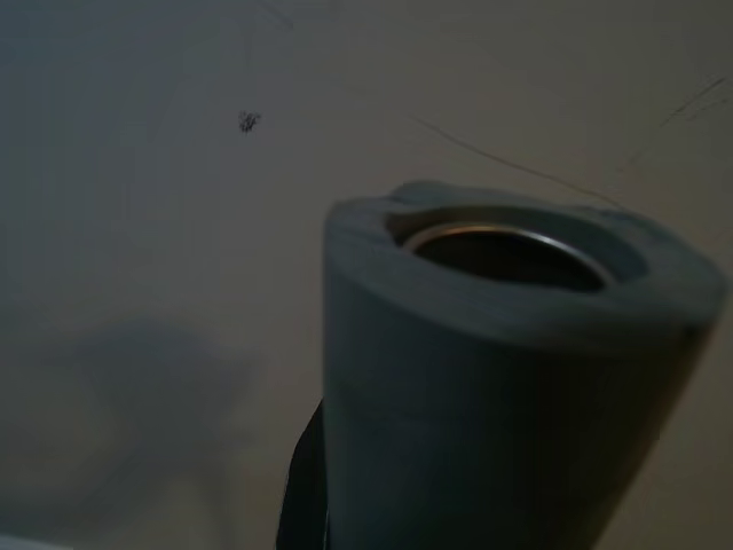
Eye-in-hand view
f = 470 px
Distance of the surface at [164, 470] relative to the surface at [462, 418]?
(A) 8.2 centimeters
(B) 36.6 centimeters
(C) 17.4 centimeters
B

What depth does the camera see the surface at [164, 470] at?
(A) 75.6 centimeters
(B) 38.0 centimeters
B

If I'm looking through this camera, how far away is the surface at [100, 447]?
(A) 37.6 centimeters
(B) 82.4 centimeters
A

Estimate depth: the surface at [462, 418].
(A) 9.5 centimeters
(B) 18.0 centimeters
A

